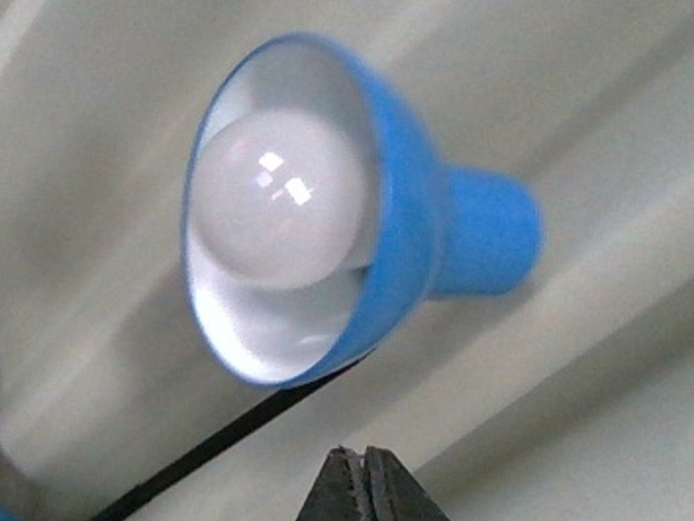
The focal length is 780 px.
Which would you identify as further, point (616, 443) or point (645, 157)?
point (616, 443)

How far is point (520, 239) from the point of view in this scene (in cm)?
30.6

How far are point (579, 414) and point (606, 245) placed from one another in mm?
113

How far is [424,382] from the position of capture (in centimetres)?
37.8

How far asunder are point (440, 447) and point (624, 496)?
8.8 centimetres

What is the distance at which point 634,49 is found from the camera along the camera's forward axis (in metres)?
0.371

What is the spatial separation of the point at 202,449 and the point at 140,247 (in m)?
0.145

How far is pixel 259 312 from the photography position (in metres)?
0.269

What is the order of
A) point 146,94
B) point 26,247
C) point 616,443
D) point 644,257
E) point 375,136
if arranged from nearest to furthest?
point 375,136 → point 644,257 → point 616,443 → point 146,94 → point 26,247

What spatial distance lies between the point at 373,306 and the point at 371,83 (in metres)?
0.063

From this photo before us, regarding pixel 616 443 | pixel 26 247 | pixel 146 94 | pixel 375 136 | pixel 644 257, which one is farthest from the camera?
pixel 26 247

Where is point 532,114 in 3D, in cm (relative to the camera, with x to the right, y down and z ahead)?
(8.9, -7.0, 38.9)

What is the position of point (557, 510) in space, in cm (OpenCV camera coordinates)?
(10.1, 12.0, 37.8)

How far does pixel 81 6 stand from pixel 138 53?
0.040 m

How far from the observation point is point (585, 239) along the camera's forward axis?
341 mm

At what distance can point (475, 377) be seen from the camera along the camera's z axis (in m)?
0.371

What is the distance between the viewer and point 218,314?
0.279 meters

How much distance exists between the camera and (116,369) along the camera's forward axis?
0.456 meters

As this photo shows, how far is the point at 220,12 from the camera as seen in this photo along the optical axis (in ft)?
1.396

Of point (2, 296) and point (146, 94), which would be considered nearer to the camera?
point (146, 94)

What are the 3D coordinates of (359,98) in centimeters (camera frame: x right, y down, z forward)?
(0.3, -4.7, 23.2)

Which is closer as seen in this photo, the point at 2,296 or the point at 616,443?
the point at 616,443
